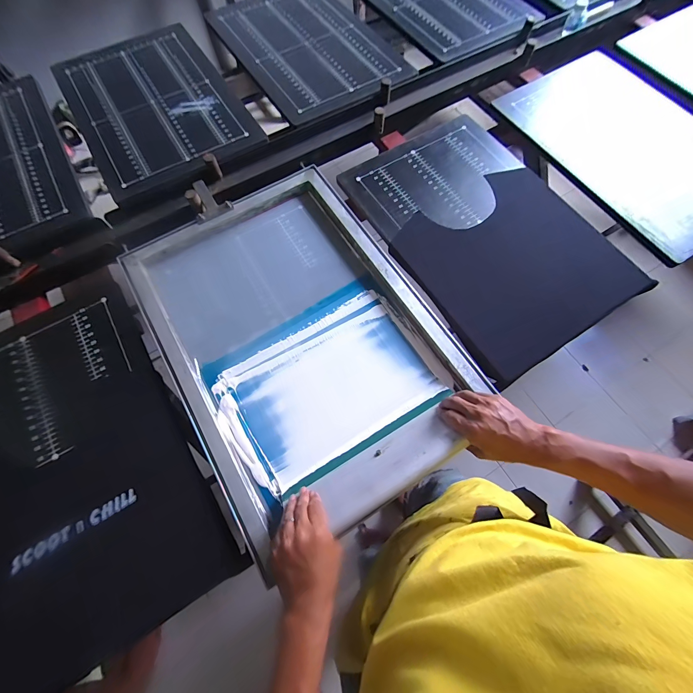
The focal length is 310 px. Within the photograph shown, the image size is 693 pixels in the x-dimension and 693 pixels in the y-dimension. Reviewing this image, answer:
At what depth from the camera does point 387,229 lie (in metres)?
0.68

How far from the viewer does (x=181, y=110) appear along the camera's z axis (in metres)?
0.80

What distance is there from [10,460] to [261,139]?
2.681ft

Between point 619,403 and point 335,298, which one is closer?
point 335,298

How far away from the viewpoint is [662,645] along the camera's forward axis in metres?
0.18

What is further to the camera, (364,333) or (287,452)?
(364,333)

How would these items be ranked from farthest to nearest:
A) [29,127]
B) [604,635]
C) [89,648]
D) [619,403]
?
[619,403] → [29,127] → [89,648] → [604,635]

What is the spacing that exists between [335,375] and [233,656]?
1.29 m

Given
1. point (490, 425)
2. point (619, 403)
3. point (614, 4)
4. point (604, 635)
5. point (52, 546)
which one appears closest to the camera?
point (604, 635)

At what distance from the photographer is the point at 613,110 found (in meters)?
0.93

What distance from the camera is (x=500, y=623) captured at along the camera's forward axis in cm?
23.9

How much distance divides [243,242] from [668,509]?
0.77 meters

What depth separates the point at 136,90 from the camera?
83.1 cm

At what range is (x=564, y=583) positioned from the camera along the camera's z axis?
0.23m

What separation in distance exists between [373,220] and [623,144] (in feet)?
3.00

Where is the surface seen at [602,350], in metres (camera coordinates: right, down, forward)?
(1.128, 0.016, 1.380)

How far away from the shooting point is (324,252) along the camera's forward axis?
66.7 cm

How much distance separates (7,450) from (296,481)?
498 millimetres

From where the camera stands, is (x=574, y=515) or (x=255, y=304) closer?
(x=255, y=304)

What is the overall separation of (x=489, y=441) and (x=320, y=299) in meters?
0.40

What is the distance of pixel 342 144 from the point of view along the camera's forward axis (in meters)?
0.76

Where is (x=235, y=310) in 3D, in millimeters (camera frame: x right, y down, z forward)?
(-220, -71, 624)

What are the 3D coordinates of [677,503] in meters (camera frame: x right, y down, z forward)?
(0.350, 0.165, 0.331)
